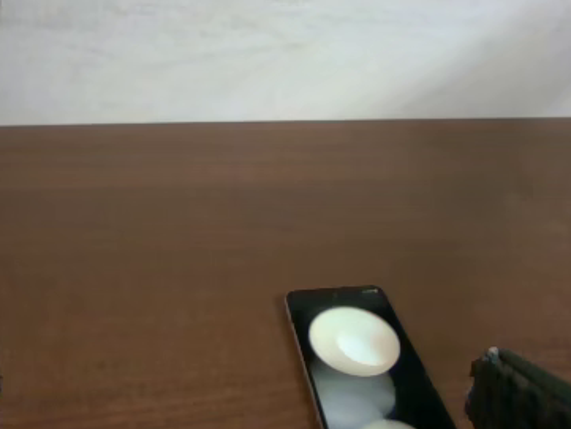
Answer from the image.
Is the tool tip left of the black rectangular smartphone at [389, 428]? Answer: yes
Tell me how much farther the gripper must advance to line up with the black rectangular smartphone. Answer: approximately 11.9 cm
